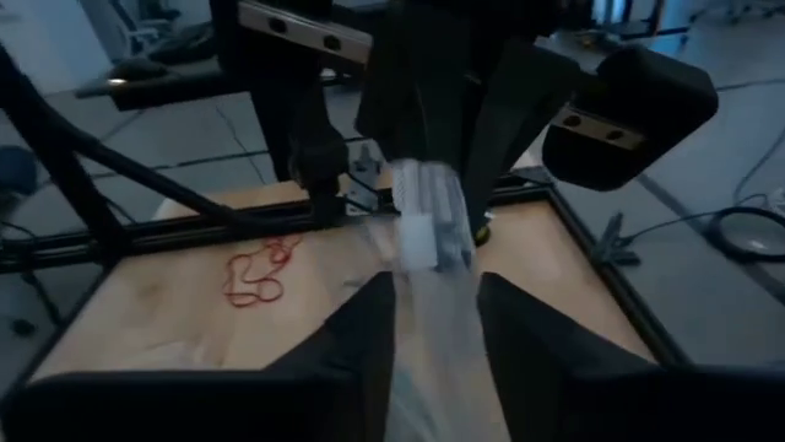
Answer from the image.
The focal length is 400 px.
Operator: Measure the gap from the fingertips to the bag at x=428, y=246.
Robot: 0.5 in
